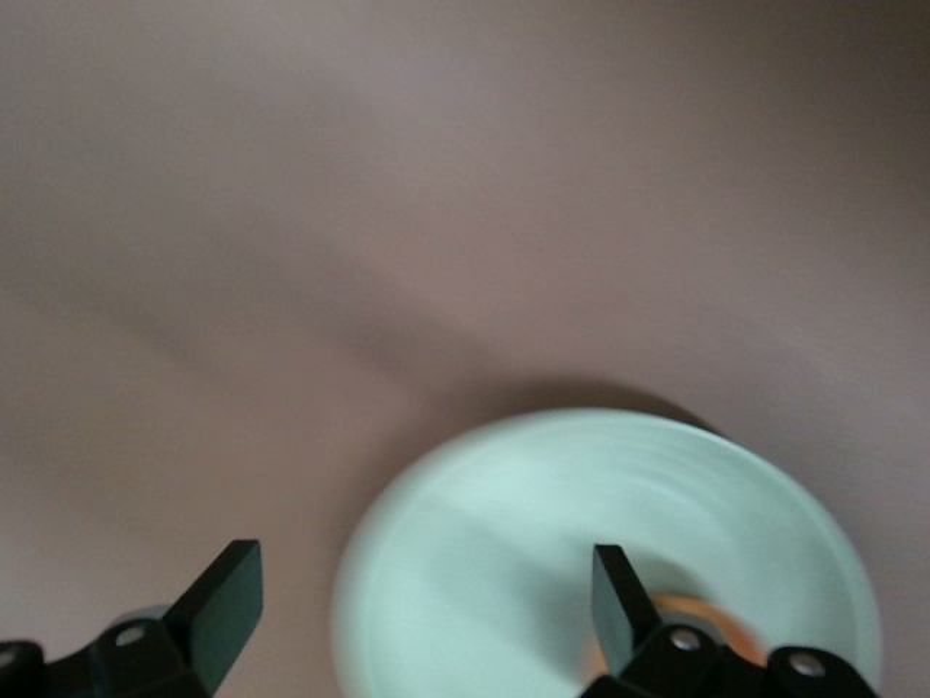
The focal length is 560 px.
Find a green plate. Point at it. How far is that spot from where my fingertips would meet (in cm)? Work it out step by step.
Where the fingertips would meet: at (431, 556), depth ≈ 16.4 cm
Green plate: at (552, 524), depth ≈ 26.3 cm
Ahead = object depth - fingertip depth = 26.3 - 16.4 = 9.9 cm
Right of the fingertips ≈ 5.0 cm
Down from the fingertips ≈ 2.1 cm
Total distance = sqrt(ahead^2 + right^2 + down^2) = sqrt(9.9^2 + 5.0^2 + 2.1^2) = 11.3 cm
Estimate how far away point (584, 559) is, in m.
0.27
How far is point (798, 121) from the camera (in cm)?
22.3
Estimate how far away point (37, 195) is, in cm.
26.1
